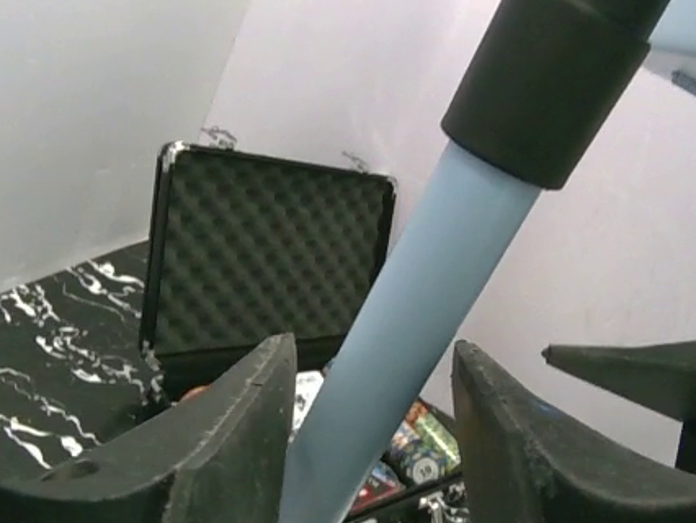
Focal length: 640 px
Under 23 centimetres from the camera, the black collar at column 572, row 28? Yes.
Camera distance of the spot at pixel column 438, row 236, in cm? 11.7 centimetres.
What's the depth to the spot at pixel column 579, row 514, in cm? 6.0 centimetres.
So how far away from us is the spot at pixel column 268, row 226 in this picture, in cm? 66.7 centimetres.
